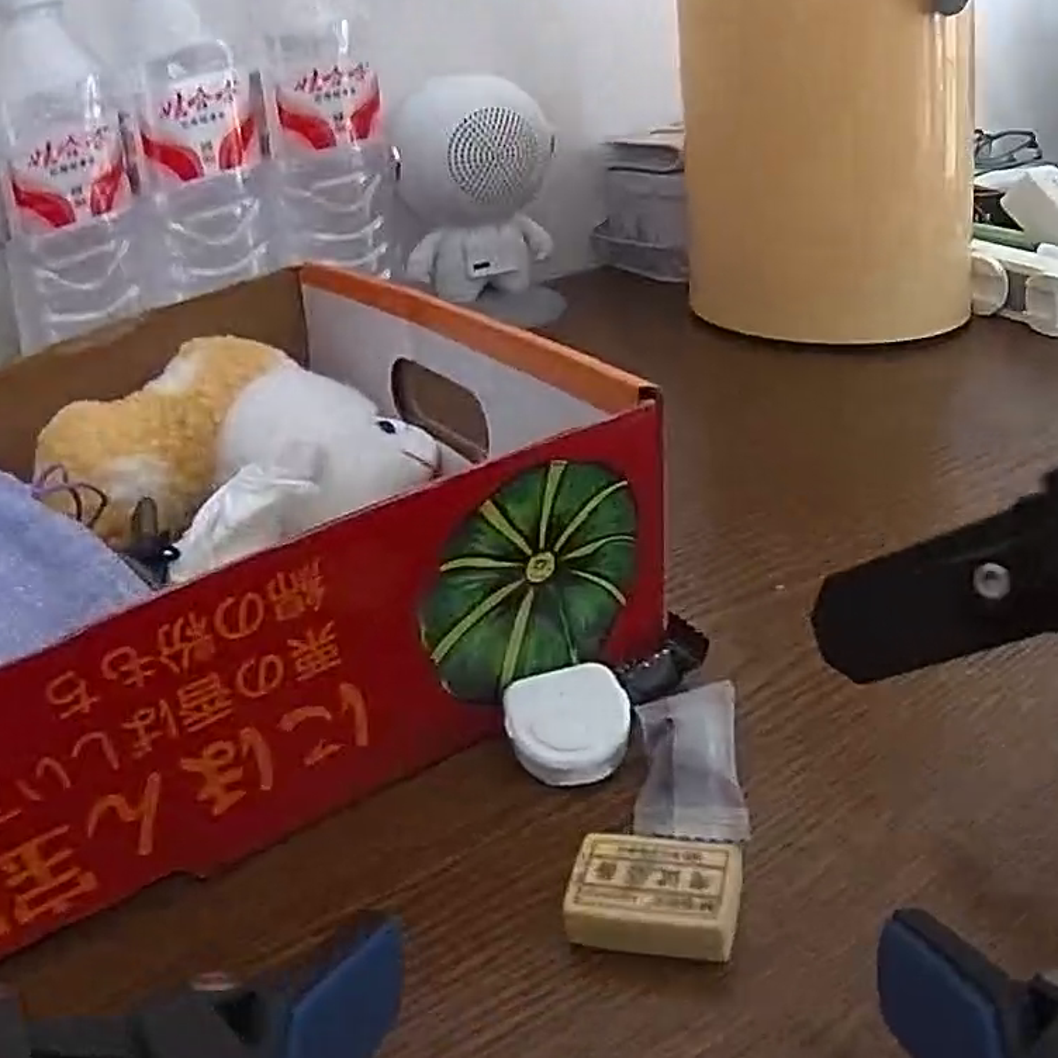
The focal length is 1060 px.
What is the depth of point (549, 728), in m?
0.23
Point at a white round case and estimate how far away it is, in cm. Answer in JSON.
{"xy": [560, 726], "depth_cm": 23.5}
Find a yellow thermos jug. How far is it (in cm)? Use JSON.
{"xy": [825, 56], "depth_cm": 38.8}
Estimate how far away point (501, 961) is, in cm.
19.8
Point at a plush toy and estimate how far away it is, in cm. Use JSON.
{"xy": [258, 434], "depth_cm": 30.6}
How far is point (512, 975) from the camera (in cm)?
19.5
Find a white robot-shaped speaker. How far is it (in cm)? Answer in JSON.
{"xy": [480, 165], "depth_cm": 46.2}
